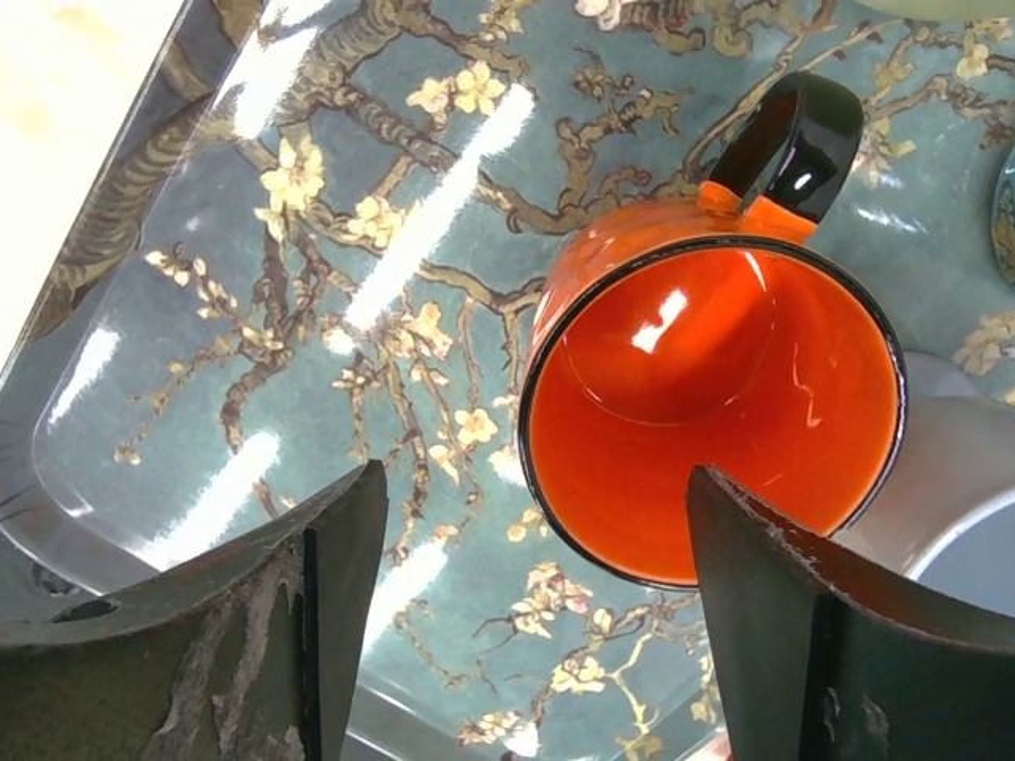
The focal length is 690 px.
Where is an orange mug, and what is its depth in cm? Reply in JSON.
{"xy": [716, 352], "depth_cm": 23.3}
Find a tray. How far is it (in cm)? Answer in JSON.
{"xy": [370, 151], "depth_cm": 21.6}
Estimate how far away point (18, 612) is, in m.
0.296
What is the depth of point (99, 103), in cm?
21.8
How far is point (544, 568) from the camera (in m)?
0.277
